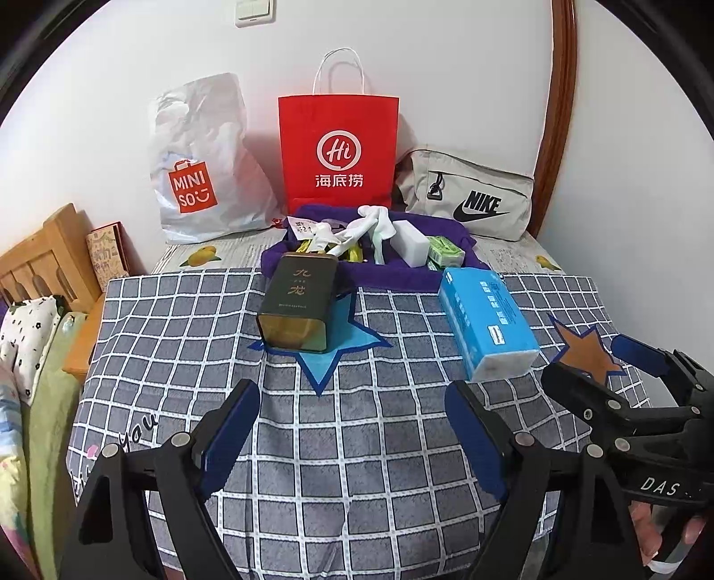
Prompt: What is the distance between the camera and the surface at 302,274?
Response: 0.333 m

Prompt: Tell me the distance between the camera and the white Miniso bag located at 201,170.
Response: 0.375 m

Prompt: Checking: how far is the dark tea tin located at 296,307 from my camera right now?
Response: 0.293 m

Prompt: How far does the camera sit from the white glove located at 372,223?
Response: 0.402 m

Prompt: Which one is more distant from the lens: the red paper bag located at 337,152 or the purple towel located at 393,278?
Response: the red paper bag

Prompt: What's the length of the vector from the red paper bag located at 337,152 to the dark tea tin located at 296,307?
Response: 0.353 m

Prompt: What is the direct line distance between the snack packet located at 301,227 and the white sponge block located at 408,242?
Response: 0.183 m

